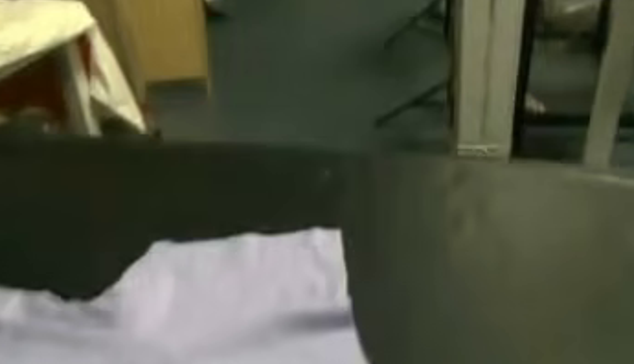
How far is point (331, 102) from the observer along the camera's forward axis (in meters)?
2.88

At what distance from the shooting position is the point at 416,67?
3195 mm

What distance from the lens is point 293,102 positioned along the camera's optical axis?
2.92 meters

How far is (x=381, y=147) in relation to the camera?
2.43m

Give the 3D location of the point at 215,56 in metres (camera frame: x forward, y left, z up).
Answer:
(3.614, 0.582, 0.717)

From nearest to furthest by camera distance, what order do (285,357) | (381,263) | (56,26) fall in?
(285,357)
(381,263)
(56,26)

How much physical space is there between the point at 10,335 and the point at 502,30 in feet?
3.35

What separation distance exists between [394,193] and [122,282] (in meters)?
0.25

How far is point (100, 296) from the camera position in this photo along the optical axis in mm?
452

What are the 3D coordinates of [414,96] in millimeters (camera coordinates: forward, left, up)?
(2869, -455, 390)

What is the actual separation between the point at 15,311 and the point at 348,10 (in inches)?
159.23

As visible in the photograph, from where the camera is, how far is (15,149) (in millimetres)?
703

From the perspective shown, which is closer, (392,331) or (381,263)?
(392,331)

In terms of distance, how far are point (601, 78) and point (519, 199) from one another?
3.183ft

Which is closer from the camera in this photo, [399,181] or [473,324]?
[473,324]

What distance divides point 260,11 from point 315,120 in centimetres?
192.6

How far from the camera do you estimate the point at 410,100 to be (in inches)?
111.22

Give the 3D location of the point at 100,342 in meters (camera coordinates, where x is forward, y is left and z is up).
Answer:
(0.407, 0.148, -0.110)

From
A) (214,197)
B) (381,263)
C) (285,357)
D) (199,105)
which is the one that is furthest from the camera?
(199,105)

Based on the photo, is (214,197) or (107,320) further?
(214,197)

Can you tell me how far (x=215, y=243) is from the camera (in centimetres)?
50.3

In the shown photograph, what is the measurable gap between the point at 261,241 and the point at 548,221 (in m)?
0.24

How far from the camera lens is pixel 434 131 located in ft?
8.34
